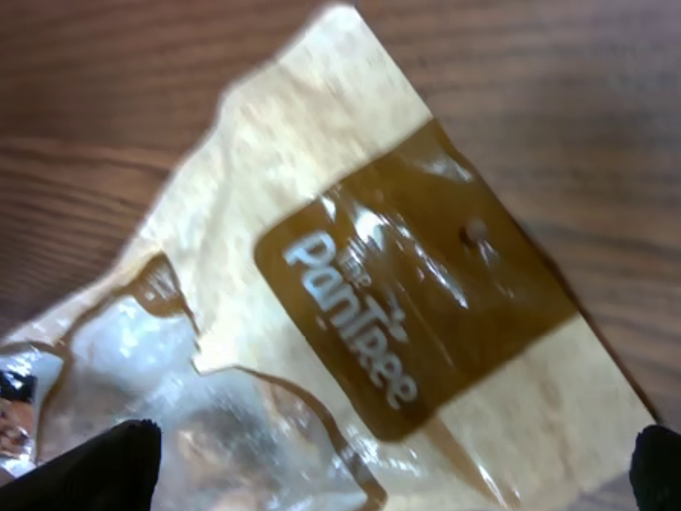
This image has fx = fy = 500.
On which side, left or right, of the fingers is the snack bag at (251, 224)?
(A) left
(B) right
A
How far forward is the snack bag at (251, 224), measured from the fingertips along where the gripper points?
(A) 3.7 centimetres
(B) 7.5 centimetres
B
